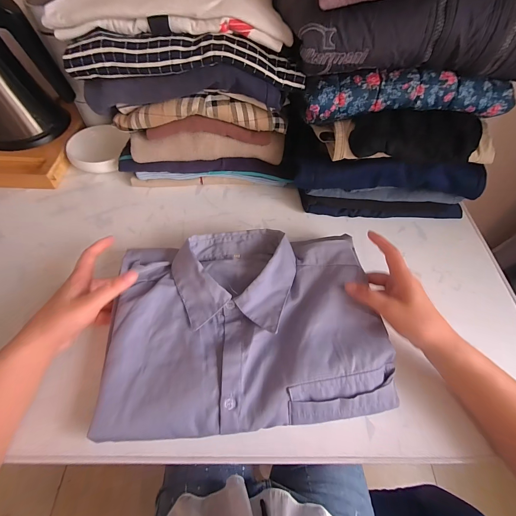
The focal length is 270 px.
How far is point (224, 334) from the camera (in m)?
0.312
